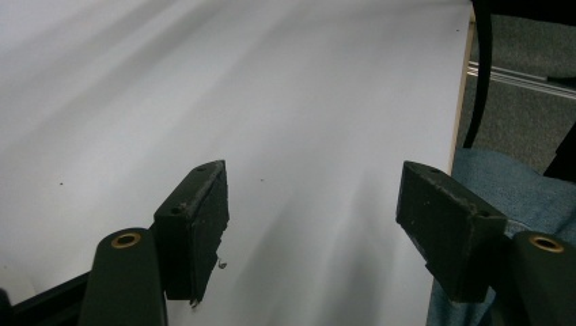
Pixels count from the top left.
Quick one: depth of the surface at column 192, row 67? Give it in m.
The depth of the surface at column 192, row 67 is 0.201 meters.

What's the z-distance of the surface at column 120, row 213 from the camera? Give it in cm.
Looking through the camera, the surface at column 120, row 213 is about 13.7 centimeters away.

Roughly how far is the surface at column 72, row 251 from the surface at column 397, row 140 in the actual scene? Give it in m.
The estimated distance from the surface at column 397, row 140 to the surface at column 72, row 251 is 0.164 meters.

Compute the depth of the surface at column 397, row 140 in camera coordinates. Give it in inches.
The depth of the surface at column 397, row 140 is 6.2 inches.

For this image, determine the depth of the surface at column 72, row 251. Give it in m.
The camera sees the surface at column 72, row 251 at a depth of 0.127 meters.

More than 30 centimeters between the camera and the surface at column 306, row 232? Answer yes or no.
No

